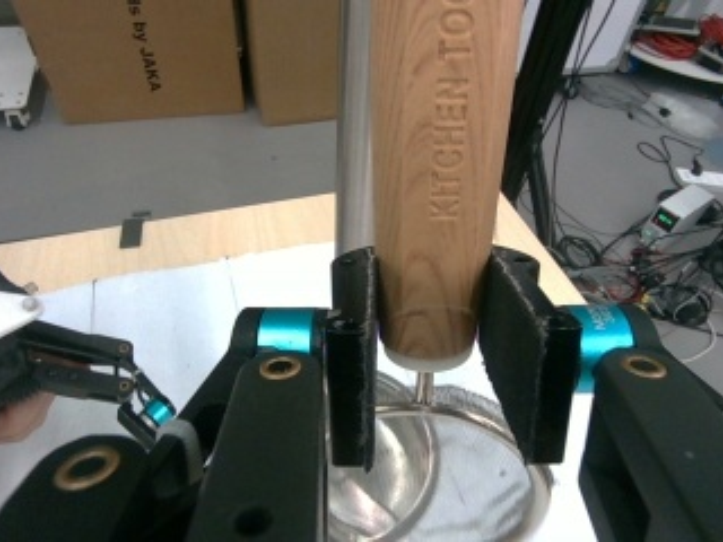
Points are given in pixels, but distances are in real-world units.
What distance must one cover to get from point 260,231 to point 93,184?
1253 millimetres

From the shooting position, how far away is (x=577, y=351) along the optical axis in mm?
73

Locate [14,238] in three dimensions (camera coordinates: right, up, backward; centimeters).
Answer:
(-96.1, 9.1, -138.8)

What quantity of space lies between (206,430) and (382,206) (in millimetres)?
51

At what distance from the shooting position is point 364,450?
0.266ft

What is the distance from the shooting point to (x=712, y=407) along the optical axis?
0.059 m

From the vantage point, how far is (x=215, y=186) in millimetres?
1587

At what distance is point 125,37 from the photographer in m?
1.560

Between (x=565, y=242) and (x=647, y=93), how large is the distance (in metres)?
1.352

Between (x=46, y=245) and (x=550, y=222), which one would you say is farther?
(x=550, y=222)

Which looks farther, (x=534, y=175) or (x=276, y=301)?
(x=534, y=175)

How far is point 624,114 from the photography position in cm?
222.1

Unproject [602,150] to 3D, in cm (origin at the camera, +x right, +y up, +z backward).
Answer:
(100.3, 50.4, -200.1)

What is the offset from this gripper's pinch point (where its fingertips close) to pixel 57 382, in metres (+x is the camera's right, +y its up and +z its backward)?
(-0.174, -0.053, -0.153)

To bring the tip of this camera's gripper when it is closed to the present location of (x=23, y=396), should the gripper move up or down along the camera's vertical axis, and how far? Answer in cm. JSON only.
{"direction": "down", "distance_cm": 6.1}

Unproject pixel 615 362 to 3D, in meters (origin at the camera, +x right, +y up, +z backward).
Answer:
(0.036, -0.013, -0.068)

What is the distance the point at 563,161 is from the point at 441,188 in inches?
80.39

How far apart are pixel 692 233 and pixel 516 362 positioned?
1825 mm

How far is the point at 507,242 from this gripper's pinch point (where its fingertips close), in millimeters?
486

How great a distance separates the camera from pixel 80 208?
147.9 centimetres

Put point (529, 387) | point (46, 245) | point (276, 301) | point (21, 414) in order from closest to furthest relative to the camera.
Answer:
point (529, 387) < point (21, 414) < point (276, 301) < point (46, 245)

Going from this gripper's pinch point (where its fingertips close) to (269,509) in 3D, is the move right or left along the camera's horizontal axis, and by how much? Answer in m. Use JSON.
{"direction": "left", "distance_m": 0.022}

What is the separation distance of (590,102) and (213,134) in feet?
5.609

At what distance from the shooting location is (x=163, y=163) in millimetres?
1648

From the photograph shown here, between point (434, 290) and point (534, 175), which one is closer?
point (434, 290)

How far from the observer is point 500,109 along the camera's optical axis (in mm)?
86

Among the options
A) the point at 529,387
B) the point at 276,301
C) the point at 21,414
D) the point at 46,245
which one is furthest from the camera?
the point at 46,245
